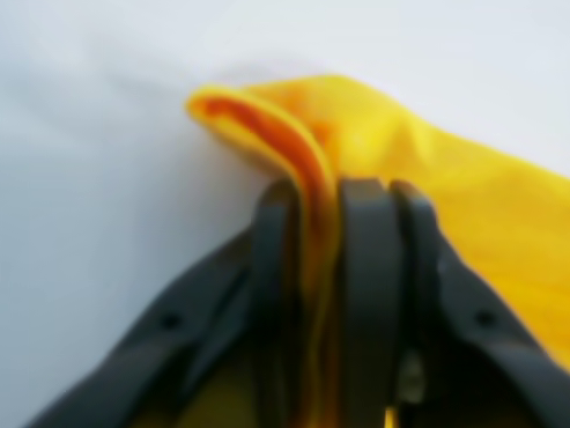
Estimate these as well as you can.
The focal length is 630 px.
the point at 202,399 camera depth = 0.08 m.
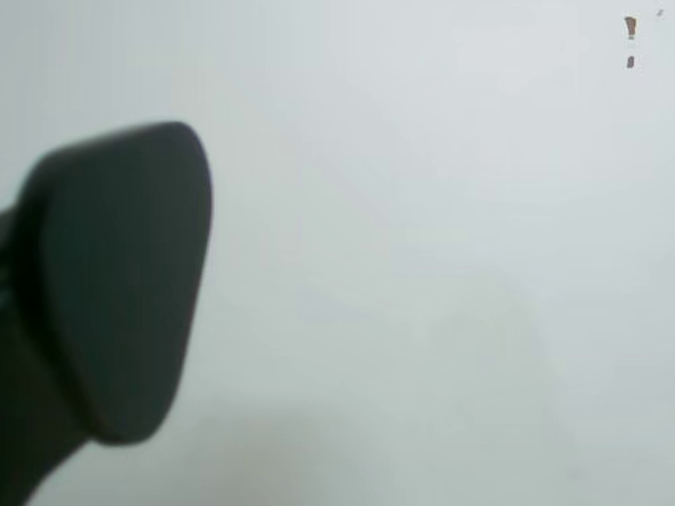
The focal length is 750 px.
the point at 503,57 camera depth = 0.26 m.
